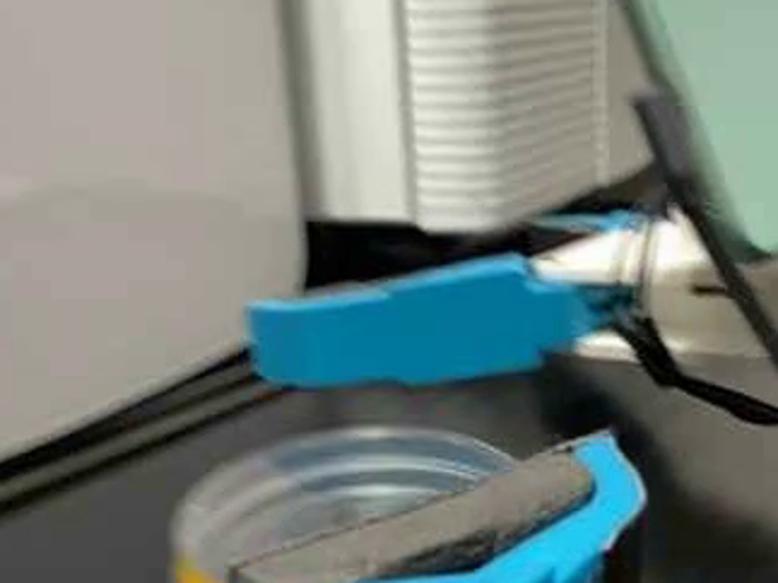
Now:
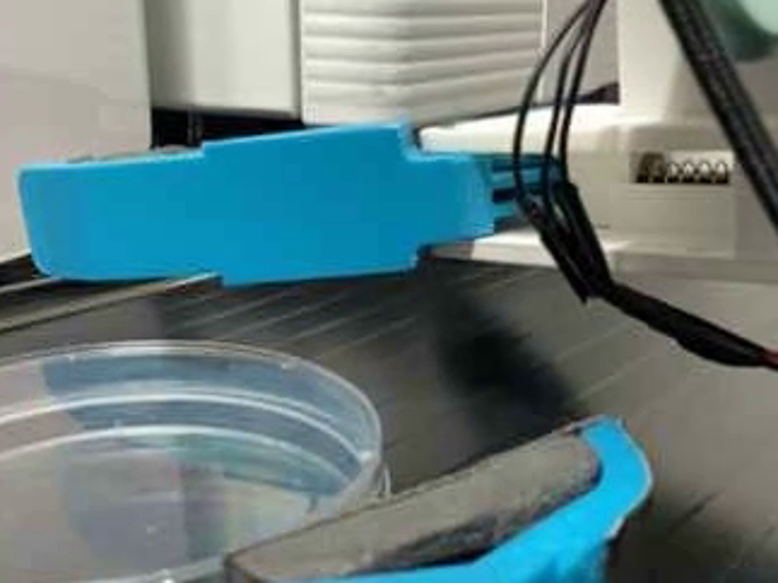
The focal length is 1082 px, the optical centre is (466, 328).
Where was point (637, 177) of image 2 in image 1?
[694, 294]
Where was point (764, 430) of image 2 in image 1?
out of view
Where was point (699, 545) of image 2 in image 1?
[754, 553]
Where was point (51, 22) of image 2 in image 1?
[234, 178]
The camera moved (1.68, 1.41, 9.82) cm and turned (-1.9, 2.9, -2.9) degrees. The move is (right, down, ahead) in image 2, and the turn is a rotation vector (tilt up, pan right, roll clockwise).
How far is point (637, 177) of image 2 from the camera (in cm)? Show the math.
Match in image 1: (694, 294)
Lens distortion: small
Corrected for the turn = (694, 294) rotated by (1.9, -2.9, 2.9) degrees = (640, 269)
Disparity in y = 269 - 177 = 92 px
Pixels from centre = 269 - 328 = -59 px
Depth = (focal length * move down - pixels from centre * move ahead) / disparity = (1082 * 1.41 - (-59) * 9.82) / 92 = (1525.62 - (-579.38)) / 92 = 2105 / 92 = 22.9 cm
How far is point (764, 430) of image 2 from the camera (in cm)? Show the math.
Match in image 1: out of view, so can't triangulate
Depth by eye ~ 25.8 cm
